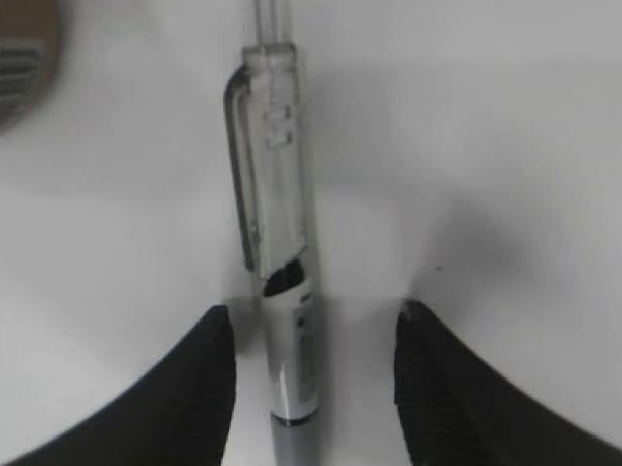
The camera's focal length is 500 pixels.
Compute the depth of pixel (159,176) in camera coordinates.
~11.3 centimeters
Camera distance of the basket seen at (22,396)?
Basket not visible
dist the pen seen at (279,295) to pixel (435,301)?
~3.7 centimeters
